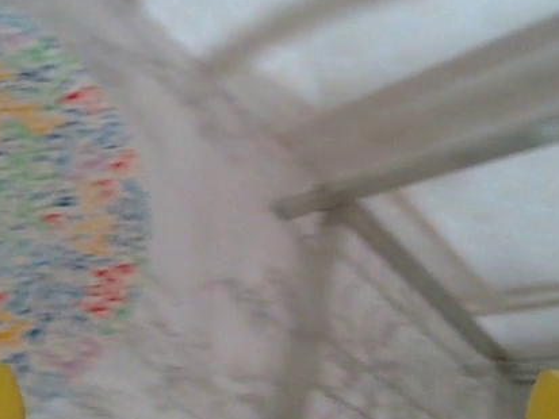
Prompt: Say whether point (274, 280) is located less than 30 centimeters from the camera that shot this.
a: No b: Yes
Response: a

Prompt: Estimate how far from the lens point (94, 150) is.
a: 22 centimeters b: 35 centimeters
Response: b

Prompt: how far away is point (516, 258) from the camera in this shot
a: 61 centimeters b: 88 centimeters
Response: a

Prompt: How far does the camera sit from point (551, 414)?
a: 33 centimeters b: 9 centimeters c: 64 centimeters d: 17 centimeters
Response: b

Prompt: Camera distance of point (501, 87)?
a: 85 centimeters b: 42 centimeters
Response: b

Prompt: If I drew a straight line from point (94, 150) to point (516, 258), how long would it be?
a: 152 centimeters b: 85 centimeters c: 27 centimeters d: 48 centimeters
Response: d

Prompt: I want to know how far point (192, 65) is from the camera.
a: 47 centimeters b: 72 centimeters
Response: a

